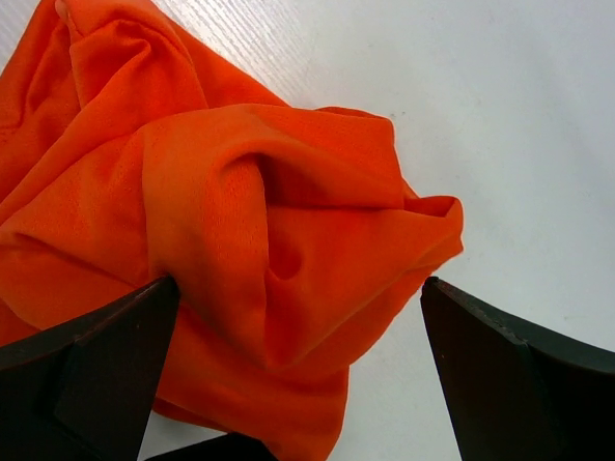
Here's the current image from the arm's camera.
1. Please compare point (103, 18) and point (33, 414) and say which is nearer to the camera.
Point (33, 414)
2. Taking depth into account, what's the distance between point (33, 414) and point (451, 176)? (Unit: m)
About 0.237 m
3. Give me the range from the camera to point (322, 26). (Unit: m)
About 0.213 m
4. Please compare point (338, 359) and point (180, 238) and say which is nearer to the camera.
Point (180, 238)
